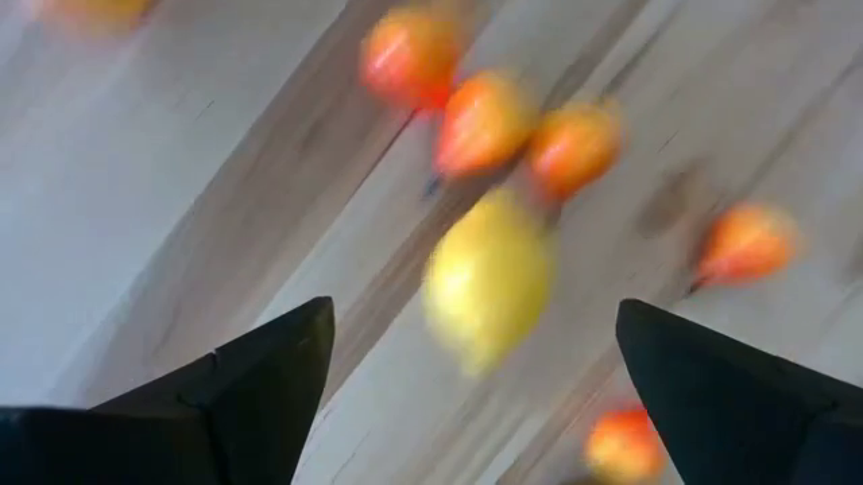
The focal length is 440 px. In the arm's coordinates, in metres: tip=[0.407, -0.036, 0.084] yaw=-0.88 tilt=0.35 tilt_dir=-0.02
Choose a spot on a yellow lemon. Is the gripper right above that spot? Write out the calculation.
Yellow lemon: at (488, 275)
Spot straight below the gripper: (435, 290)
Gap right in the image: about 0.016 m
Gap up in the image: about 0.006 m
Image right, in the arm's axes = (cos(yaw), sin(yaw)) = (cos(-0.88), sin(-0.88)) = (0.637, -0.771)
Image up, in the arm's axes = (-sin(yaw), cos(yaw)) = (0.771, 0.637)
Move = gap right * image right + gap up * image up = 0.016 * (0.637, -0.771) + 0.006 * (0.771, 0.637) = (0.015, -0.009) m
New position = tip + move = (0.407, -0.036) + (0.015, -0.009) = (0.422, -0.045) m
Length of the move = sqrt(0.015^2 + (-0.009)^2) = 0.017 m
Lined up (within 0.02 m)? 0.017 < 0.02, so yes
